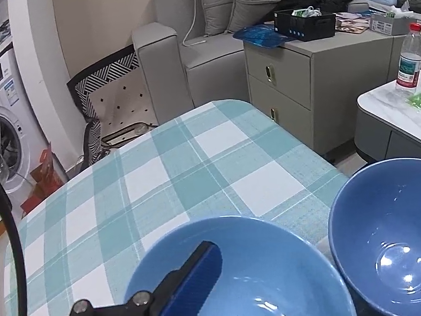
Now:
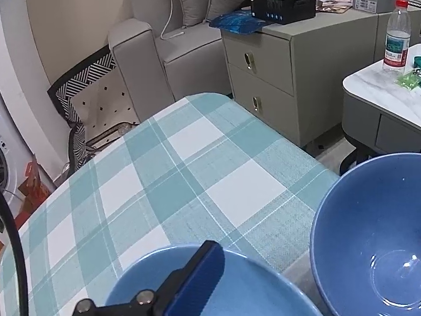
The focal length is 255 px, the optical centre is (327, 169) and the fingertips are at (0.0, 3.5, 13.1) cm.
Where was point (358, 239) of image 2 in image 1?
[367, 231]
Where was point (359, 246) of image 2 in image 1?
[368, 237]
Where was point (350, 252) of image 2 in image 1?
[360, 241]
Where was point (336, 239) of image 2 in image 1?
[349, 230]
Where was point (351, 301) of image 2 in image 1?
[363, 282]
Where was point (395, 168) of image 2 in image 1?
[402, 171]
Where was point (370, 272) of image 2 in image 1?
[378, 260]
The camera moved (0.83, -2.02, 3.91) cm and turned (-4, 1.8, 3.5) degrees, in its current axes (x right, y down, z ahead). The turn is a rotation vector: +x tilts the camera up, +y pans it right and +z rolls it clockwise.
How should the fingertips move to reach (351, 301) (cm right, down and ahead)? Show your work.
Same point in image 1: (363, 282)
Lens distortion: too large to triangulate
Estimated depth ≈ 15.9 cm
Right of the camera ≈ 1.6 cm
Down from the camera ≈ 9.1 cm
Offset = (right, down, depth) − fingertips = (1.6, 9.1, 15.9) − (0.0, 3.5, 13.1) = (1.6, 5.6, 2.8) cm
Would the fingertips close on that exact spot? no
